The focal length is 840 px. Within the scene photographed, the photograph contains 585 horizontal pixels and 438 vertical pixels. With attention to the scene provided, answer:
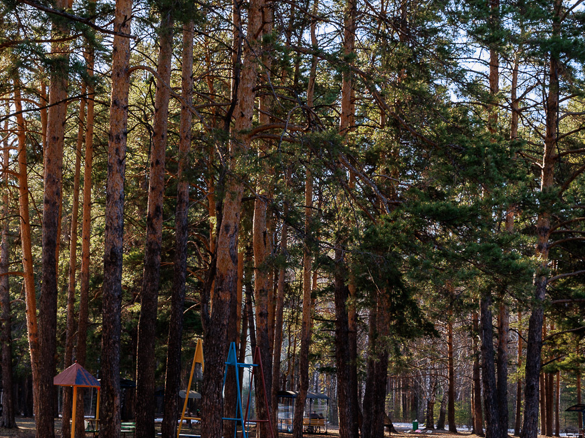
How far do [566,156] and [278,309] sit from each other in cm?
966

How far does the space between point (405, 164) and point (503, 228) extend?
175 inches

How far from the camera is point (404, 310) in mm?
22171

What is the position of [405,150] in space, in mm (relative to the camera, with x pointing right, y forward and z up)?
(2024, 15233, 1219)

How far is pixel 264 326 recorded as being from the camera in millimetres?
17807

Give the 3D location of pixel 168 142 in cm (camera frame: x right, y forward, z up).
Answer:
(-305, 2050, 186)

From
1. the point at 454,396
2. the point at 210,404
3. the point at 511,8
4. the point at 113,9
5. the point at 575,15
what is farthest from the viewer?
the point at 454,396

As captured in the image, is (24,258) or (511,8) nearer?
(511,8)

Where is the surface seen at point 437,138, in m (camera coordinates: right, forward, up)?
(2.31, 13.53, 1.27)

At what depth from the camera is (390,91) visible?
14.4 m

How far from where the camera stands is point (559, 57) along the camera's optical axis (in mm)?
18722

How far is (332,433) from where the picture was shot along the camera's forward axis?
37431 mm

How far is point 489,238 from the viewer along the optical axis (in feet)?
44.4

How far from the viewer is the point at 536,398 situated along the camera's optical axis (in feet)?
68.5

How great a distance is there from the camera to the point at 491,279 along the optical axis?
13872 mm

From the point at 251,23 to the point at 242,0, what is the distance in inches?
39.4

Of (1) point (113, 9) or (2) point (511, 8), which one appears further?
(2) point (511, 8)

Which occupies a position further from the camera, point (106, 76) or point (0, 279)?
point (0, 279)

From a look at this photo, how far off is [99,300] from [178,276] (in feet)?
51.1

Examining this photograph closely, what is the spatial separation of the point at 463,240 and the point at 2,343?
21.5 m

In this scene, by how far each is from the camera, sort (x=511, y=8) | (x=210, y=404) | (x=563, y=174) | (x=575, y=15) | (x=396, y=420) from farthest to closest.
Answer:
1. (x=396, y=420)
2. (x=563, y=174)
3. (x=575, y=15)
4. (x=511, y=8)
5. (x=210, y=404)

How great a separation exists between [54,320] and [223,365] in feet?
13.7

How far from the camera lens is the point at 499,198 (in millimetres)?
13218
